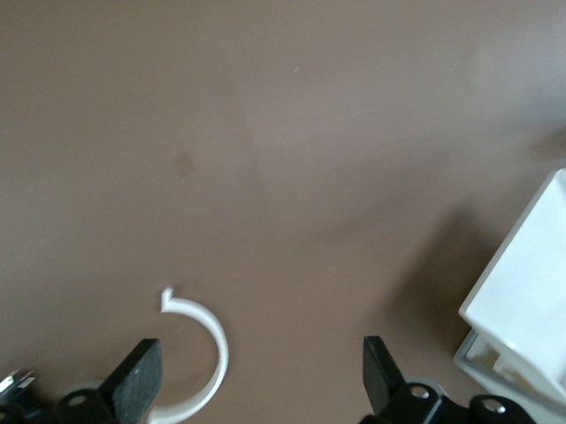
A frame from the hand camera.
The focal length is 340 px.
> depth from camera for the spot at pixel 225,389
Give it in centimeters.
49.1 cm
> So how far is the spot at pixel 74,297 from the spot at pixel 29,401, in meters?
0.131 m
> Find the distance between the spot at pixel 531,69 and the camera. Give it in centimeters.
63.4 cm
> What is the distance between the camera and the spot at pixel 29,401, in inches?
16.2 in
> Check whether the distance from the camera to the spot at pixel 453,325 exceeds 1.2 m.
no
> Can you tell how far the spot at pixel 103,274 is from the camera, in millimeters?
436 mm
